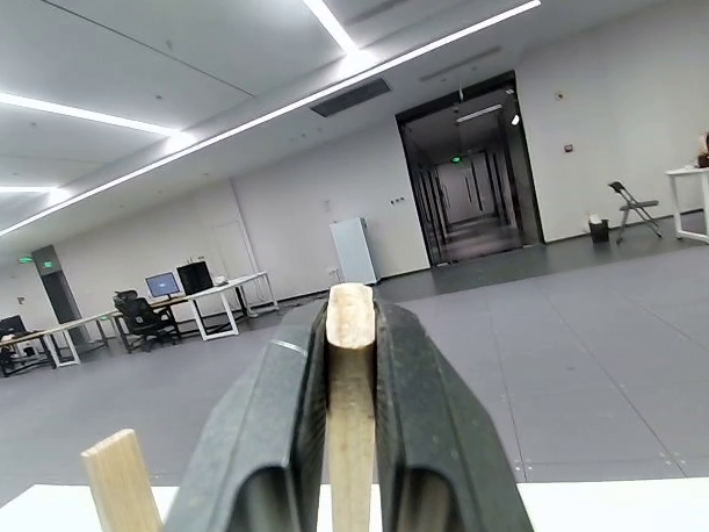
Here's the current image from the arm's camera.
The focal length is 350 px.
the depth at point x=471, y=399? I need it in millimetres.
63 millimetres
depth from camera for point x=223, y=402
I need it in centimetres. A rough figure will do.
6 centimetres
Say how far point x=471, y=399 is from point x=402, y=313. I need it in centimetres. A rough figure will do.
3 centimetres
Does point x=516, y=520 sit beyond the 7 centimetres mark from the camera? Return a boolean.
False
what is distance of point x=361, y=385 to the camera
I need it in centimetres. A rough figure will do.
8 centimetres
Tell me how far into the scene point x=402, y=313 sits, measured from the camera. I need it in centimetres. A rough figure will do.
9 centimetres
